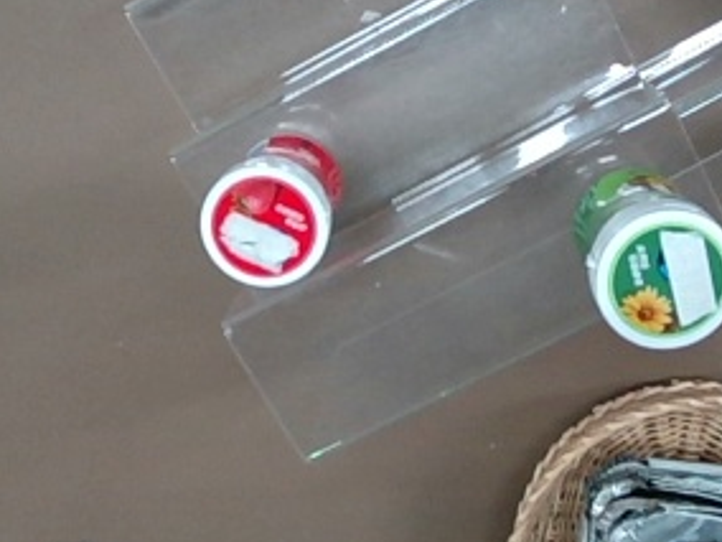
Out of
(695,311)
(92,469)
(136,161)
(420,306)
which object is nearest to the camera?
(695,311)

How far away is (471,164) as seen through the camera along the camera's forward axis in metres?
0.569

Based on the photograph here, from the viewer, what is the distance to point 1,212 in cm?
61.7

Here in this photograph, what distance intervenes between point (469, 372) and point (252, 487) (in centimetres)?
20.5

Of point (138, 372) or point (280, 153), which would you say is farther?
point (138, 372)

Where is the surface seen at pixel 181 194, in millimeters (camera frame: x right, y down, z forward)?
(-105, -45, 604)

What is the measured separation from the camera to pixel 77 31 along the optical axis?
22.87 inches

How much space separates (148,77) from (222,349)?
17.0cm

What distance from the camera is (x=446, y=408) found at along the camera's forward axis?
24.79 inches

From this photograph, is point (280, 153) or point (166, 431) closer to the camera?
point (280, 153)

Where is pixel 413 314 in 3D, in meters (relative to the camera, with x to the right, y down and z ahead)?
(0.027, 0.022, 0.516)

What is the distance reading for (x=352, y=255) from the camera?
1.741ft

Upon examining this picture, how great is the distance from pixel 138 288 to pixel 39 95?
0.413 ft

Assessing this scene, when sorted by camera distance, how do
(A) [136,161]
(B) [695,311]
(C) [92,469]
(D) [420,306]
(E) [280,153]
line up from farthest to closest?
(C) [92,469], (A) [136,161], (D) [420,306], (E) [280,153], (B) [695,311]

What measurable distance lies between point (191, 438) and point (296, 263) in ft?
0.855

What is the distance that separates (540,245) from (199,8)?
23.3cm

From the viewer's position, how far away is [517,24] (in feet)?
1.819

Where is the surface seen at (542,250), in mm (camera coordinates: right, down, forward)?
(90, -10, 495)

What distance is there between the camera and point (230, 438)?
65.0 centimetres

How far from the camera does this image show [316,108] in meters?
0.575

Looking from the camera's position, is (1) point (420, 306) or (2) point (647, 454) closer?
(1) point (420, 306)

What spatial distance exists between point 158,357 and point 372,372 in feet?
0.560

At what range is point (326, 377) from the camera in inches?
20.82
